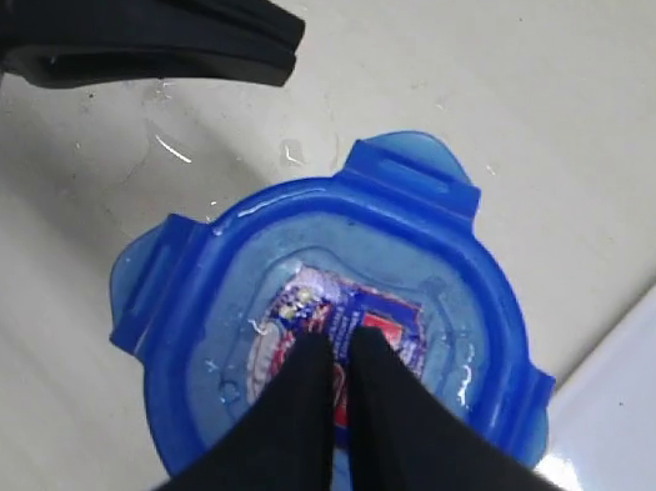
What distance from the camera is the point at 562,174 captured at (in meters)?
0.328

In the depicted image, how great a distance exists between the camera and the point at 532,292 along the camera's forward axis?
320 mm

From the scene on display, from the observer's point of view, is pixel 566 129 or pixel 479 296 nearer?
pixel 479 296

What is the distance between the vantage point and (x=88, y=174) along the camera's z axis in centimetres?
32.3

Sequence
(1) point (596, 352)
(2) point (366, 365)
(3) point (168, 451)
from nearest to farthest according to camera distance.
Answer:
(2) point (366, 365) → (3) point (168, 451) → (1) point (596, 352)

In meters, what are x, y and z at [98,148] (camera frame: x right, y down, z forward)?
(-0.122, -0.052, 0.325)

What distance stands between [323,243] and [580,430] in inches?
8.93

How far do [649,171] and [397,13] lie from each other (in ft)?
0.517

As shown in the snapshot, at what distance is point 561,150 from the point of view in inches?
12.96

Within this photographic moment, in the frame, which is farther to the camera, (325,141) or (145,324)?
(325,141)

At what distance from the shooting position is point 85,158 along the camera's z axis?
0.324 m

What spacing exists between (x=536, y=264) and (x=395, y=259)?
0.197 metres

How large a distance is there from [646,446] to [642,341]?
5.1cm

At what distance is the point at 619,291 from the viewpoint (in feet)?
1.050

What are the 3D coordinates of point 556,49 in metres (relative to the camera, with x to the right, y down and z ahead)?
(0.124, -0.106, 0.336)

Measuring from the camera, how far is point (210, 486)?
65 millimetres

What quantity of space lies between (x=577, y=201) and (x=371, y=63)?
0.131 m

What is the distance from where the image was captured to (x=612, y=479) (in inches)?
12.18

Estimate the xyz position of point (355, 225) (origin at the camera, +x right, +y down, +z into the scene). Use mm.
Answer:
(7, -5, 148)

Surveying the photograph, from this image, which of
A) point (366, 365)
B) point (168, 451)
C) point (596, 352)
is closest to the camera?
point (366, 365)

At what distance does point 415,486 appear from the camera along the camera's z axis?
64mm

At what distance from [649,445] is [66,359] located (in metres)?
0.292
